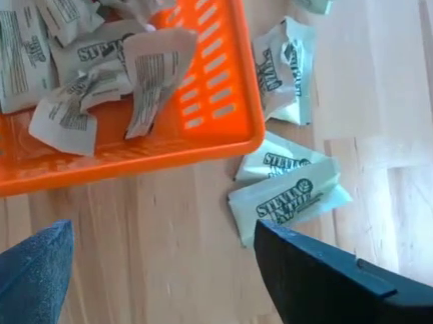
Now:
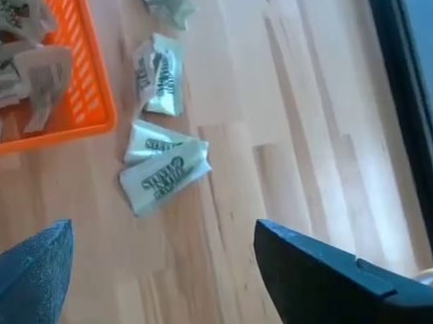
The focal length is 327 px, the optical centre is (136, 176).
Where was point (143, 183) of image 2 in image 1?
[259, 209]
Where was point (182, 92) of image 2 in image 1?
[310, 95]
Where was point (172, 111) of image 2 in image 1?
[298, 119]
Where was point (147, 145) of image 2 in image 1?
[266, 160]
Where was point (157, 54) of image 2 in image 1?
[289, 45]
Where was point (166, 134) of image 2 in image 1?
[289, 148]
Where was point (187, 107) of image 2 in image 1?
[314, 114]
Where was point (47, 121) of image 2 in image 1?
[152, 124]
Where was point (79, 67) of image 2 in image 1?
[207, 59]
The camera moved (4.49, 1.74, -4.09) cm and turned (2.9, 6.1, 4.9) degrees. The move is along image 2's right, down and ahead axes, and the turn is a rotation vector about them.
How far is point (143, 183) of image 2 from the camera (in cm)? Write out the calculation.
Same point in image 1: (259, 209)
Lens distortion: small
Without the rotation = (259, 209) rotated by (-2.9, -6.1, -4.9) degrees = (224, 216)
Disparity in x = 224 − 143 = 81 px
Pixels from centre = 224 − 136 = 88 px
Depth = (focal length × move right − pixels from centre × move ahead) ÷ disparity = (327 × 4.49 − 88 × (-4.09)) ÷ 81 = (1468.23 − (-359.92)) ÷ 81 = 1828.15 ÷ 81 = 22.6 cm
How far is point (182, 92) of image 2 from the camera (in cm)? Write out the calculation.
Same point in image 1: (310, 95)
Lens distortion: small
Without the rotation = (310, 95) rotated by (-2.9, -6.1, -4.9) degrees = (260, 104)
Disparity in x = 260 − 182 = 78 px
Pixels from centre = 260 − 136 = 124 px
Depth = (focal length × move right − pixels from centre × move ahead) ÷ disparity = (327 × 4.49 − 124 × (-4.09)) ÷ 78 = (1468.23 − (-507.16)) ÷ 78 = 1975.39 ÷ 78 = 25.3 cm
